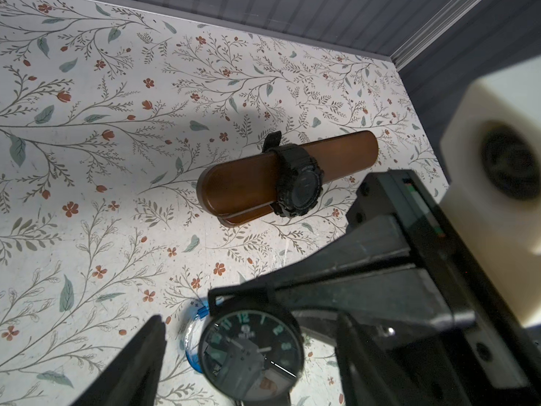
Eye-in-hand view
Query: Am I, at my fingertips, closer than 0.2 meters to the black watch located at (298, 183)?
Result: yes
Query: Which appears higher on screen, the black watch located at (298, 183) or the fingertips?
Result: the black watch located at (298, 183)
